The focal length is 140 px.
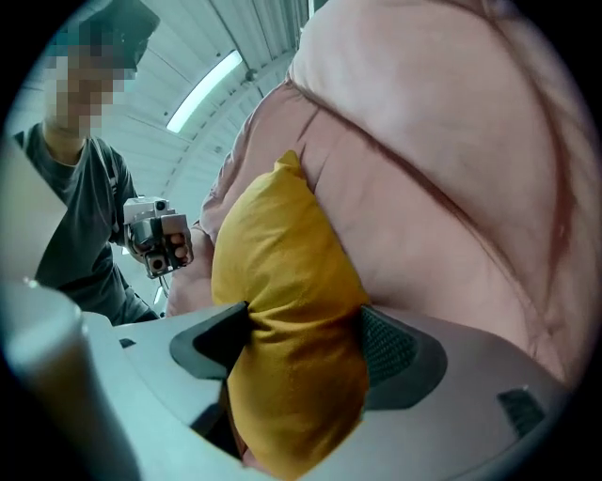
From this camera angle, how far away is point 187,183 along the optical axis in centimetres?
247.0

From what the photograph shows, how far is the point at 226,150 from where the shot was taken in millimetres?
2678

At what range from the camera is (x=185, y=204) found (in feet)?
9.460

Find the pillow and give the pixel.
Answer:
(283, 283)

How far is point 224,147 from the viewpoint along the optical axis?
99.97 inches
